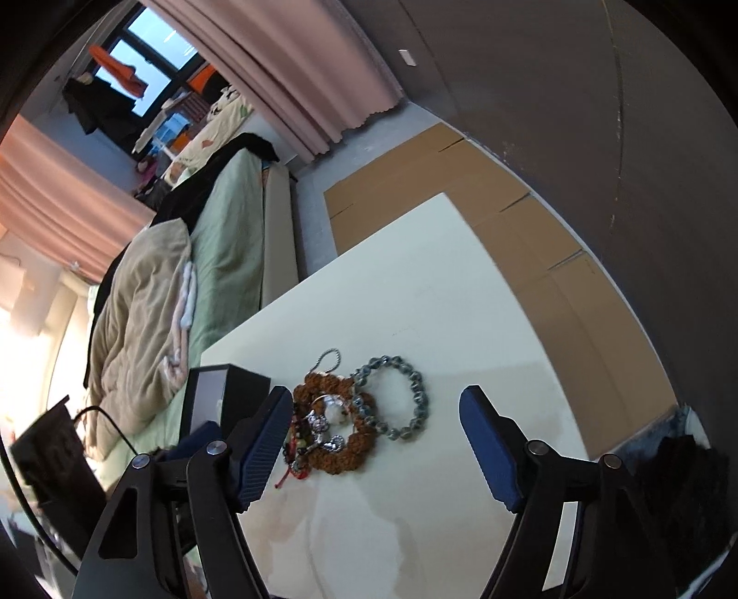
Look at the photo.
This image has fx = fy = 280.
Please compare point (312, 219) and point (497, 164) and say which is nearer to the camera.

The nearer one is point (497, 164).

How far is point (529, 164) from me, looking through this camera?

That's 63.6 cm.

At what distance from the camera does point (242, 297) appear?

Maybe 62.0 cm.

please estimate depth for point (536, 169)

Around 61.2 cm.

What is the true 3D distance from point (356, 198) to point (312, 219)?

About 23.7 cm apart.

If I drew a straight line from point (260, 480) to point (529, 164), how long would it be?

That's roughly 88.5 cm.

